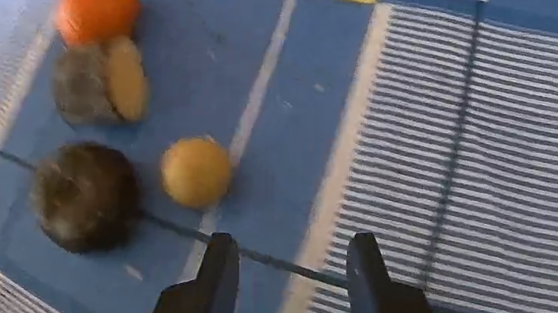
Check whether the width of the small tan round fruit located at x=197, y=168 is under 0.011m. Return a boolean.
false
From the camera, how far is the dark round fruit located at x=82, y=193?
The dark round fruit located at x=82, y=193 is at a depth of 0.156m.
